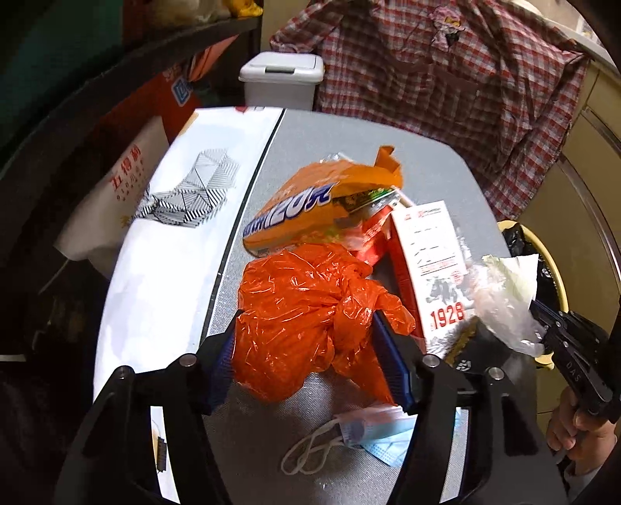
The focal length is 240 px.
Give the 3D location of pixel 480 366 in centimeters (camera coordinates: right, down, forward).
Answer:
(13.2, 8.8, 13.6)

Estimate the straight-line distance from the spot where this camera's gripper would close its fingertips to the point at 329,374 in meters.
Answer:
0.066

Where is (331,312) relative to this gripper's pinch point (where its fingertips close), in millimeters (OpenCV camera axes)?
(10, -6, -18)

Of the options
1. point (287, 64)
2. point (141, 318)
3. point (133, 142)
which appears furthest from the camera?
point (287, 64)

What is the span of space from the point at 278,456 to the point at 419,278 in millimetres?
165

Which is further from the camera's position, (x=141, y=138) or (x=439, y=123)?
(x=439, y=123)

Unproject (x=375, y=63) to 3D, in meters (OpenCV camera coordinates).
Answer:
(0.201, -0.592, 0.555)

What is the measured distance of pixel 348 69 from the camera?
0.572m

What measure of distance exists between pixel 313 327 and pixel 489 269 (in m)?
0.163

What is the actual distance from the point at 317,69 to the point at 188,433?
608 mm

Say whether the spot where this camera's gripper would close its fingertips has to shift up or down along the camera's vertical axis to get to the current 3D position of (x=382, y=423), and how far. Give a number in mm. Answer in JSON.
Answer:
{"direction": "down", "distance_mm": 73}

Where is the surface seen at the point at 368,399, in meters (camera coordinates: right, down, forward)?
(0.044, 0.112, 0.154)

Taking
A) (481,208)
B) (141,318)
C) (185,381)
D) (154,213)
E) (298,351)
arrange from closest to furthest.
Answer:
(185,381), (298,351), (141,318), (154,213), (481,208)

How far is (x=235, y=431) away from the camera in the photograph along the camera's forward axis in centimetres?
13.0

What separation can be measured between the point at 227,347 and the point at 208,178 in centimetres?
21.5

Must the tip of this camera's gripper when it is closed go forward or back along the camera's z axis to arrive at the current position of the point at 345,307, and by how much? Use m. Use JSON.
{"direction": "back", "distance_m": 0.020}

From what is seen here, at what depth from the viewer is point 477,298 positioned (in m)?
0.145

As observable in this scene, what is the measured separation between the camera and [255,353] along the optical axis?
0.311 feet

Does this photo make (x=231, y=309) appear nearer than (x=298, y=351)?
No

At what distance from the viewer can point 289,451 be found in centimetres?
12.7

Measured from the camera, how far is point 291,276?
122mm

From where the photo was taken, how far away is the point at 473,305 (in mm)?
146

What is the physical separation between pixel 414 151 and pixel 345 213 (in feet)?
0.916

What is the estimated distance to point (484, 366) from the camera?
137 millimetres

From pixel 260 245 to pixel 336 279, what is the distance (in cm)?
8.2

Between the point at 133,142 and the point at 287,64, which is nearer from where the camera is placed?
the point at 133,142

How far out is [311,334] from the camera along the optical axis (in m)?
0.107
